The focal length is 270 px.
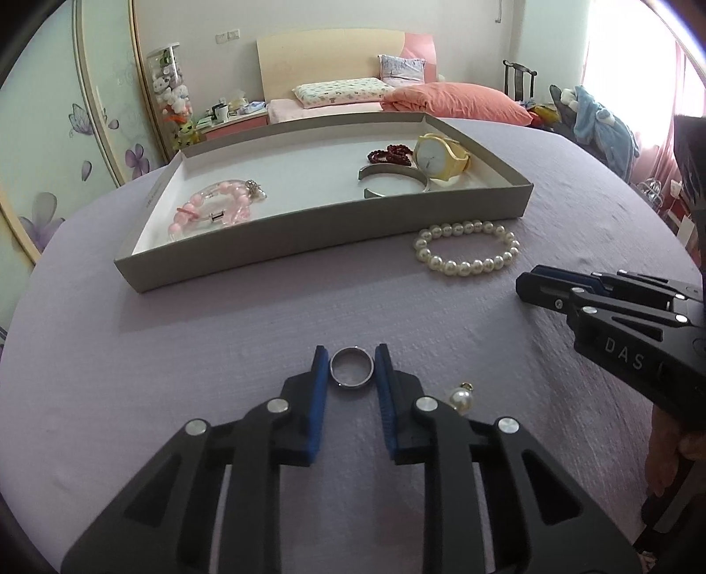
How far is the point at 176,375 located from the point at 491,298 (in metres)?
0.190

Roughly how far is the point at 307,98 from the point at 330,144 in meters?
1.523

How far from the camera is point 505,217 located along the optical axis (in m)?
0.196

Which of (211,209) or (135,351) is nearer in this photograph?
(135,351)

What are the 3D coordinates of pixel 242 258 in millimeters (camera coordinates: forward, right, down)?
(163, -70, -19)

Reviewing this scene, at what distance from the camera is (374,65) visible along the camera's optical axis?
1.619 m

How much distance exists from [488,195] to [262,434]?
197 millimetres

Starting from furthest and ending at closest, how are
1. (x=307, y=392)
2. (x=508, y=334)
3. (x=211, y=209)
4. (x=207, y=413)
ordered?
(x=211, y=209) > (x=508, y=334) > (x=207, y=413) > (x=307, y=392)

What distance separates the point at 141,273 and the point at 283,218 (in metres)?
0.110

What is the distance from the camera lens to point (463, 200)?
17.1 cm

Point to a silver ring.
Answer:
(352,372)

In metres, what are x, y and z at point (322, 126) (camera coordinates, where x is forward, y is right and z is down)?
(0.292, -0.037, -0.199)

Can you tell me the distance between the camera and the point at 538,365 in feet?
0.396

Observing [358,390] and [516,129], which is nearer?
[358,390]

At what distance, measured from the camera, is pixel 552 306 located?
0.122 m

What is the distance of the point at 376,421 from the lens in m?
0.110

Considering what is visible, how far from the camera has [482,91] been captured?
1.014m

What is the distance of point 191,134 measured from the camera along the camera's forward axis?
146.0cm
